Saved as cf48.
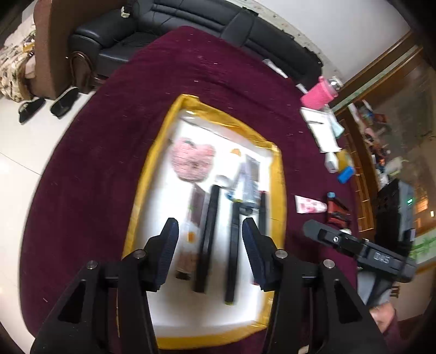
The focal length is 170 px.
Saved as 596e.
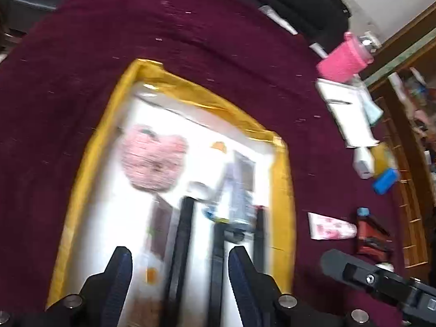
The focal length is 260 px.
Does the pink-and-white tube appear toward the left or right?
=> right
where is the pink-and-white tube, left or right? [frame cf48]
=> right
